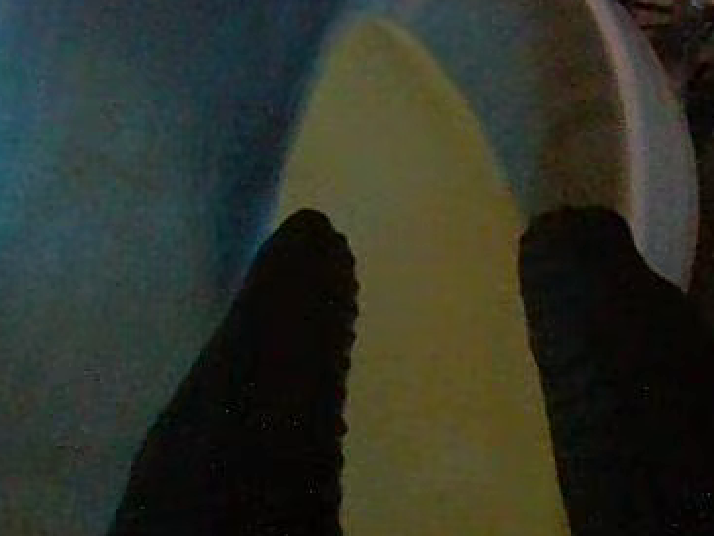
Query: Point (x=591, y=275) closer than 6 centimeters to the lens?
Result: no
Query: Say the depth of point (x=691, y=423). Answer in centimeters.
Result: 6.4 centimeters
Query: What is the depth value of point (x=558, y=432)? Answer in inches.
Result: 3.0 inches
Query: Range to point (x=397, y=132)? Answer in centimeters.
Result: 21.2 centimeters
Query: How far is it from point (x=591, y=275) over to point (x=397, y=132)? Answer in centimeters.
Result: 13.4 centimeters
